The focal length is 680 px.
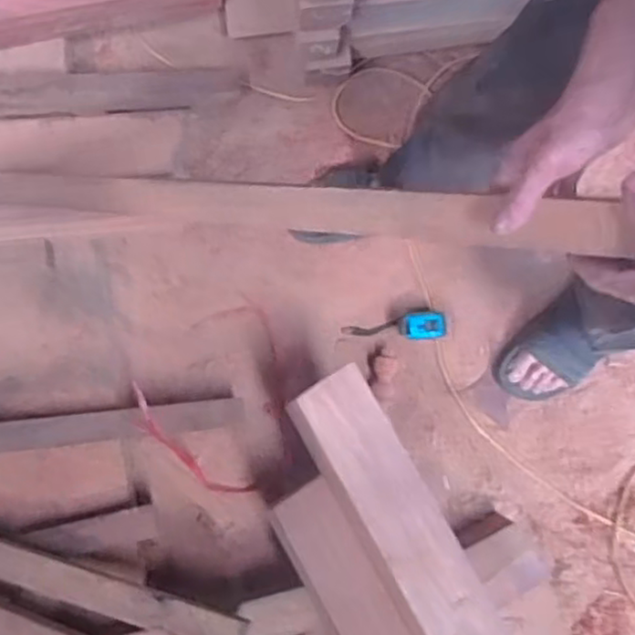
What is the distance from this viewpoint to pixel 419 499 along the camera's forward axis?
912 mm

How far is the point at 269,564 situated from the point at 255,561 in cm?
2.2

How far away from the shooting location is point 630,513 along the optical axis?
1091 mm

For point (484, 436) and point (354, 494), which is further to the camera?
point (484, 436)

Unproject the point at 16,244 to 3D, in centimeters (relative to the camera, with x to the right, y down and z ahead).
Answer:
(-44.6, -10.8, 96.9)

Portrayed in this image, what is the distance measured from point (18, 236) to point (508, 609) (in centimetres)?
91.7

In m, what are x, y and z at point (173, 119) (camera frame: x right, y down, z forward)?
(-0.232, -0.320, 1.055)

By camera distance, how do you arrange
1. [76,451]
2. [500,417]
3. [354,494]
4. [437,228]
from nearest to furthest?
[437,228], [354,494], [76,451], [500,417]

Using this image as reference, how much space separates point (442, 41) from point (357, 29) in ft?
0.545

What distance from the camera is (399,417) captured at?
108.7 centimetres

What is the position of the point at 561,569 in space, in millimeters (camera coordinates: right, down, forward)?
(362, 374, 1077)

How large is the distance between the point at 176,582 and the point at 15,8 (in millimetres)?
907

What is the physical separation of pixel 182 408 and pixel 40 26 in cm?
65.2

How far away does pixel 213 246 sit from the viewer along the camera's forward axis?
110.4cm

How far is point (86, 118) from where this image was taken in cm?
102.6

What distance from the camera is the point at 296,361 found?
1.105 metres

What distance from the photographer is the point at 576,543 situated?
1.087 metres

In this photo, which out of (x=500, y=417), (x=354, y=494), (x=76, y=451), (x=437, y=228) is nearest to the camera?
(x=437, y=228)

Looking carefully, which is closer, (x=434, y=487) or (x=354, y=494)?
(x=354, y=494)

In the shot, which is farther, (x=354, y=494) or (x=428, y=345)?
(x=428, y=345)

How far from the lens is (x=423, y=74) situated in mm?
1173

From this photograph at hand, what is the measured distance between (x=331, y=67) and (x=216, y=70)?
197 millimetres

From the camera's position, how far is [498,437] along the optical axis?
1.111 m
